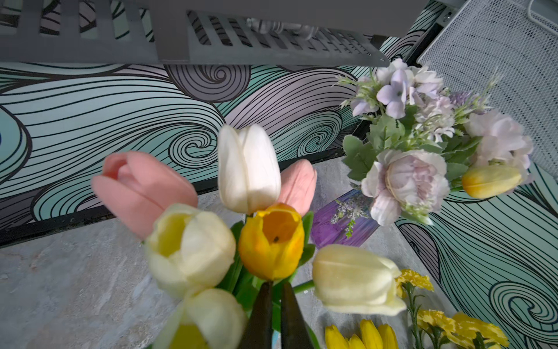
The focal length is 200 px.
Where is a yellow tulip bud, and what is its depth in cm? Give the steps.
Location: (487, 181)
Endpoints: (491, 165), (494, 195)
Apparent size = √((494 - 491)² + (195 - 165)²) = 30 px
Physical size ≈ 3.1 cm
Distance from the camera = focal length · physical size / apparent size = 200 · 3.1 / 30 = 20.7 cm
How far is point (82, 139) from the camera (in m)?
0.278
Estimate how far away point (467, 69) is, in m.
0.326
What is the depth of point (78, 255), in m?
0.317
